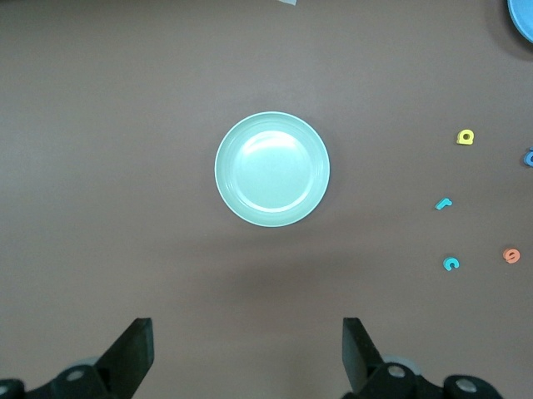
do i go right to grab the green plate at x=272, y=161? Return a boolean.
true

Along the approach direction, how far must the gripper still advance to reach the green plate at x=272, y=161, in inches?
16.3 inches

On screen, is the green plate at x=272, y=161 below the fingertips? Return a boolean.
false

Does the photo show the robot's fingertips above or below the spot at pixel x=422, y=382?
above

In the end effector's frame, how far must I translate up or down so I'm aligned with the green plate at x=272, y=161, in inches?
up: 3.9 inches

